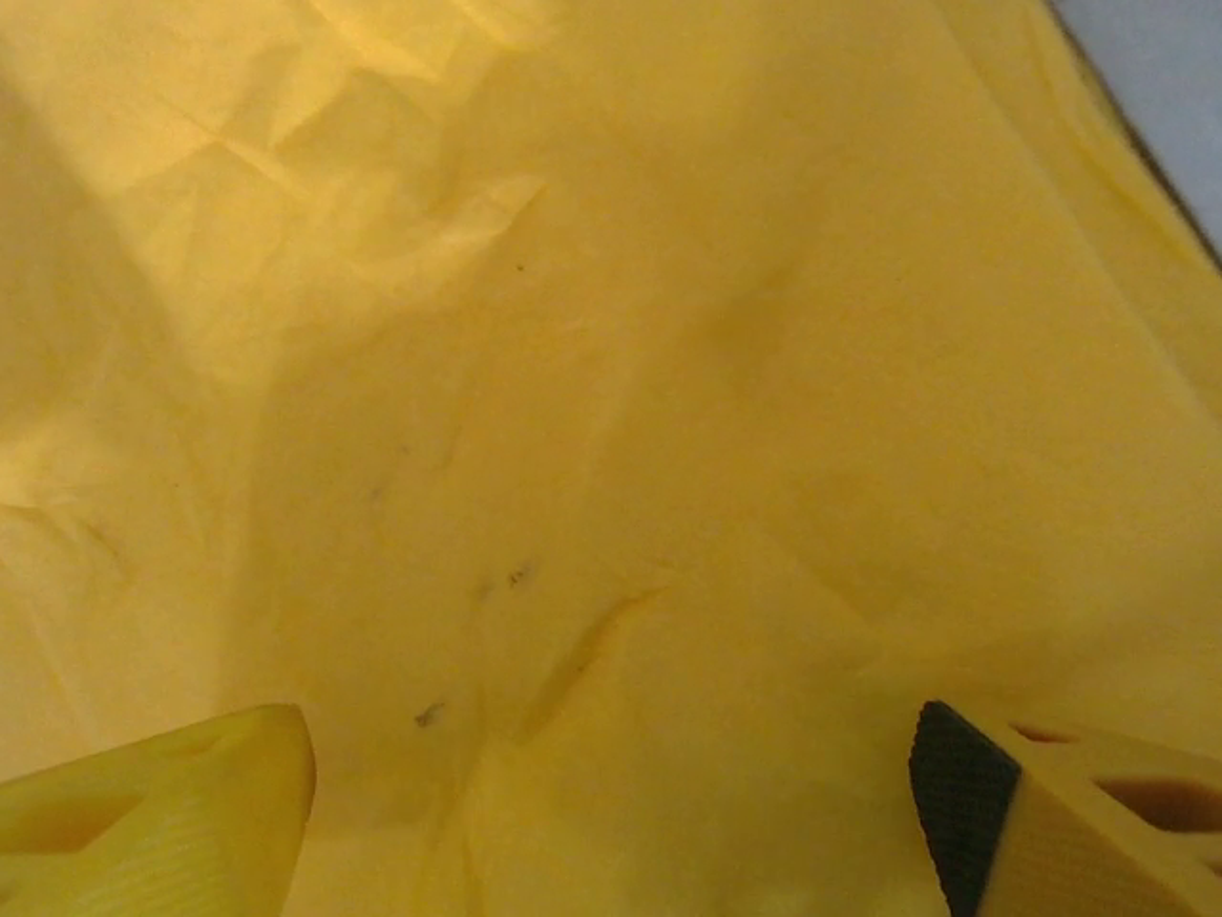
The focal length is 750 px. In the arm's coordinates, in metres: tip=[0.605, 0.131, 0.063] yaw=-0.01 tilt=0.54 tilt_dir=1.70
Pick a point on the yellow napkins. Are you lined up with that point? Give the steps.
Yellow napkins: at (611, 383)
Where the gripper would land: (615, 740)
Offset right in the picture ≈ 0.001 m
Offset up in the picture ≈ 0.045 m
Picture right, in the arm's axes = (cos(yaw), sin(yaw)) = (cos(-0.01), sin(-0.01)) = (1.000, -0.010)
Picture up, in the arm's axes = (-sin(yaw), cos(yaw)) = (0.010, 1.000)
Move = offset right × picture right + offset up × picture up = 0.001 × (1.000, -0.010) + 0.045 × (0.010, 1.000) = (0.001, 0.045) m
Goal = tip + move = (0.605, 0.131) + (0.001, 0.045) = (0.606, 0.176) m
Length of the move = √(0.001² + 0.045²) = 0.045 m
Lined up (within 0.02 m)? 0.045 ≥ 0.02, so no
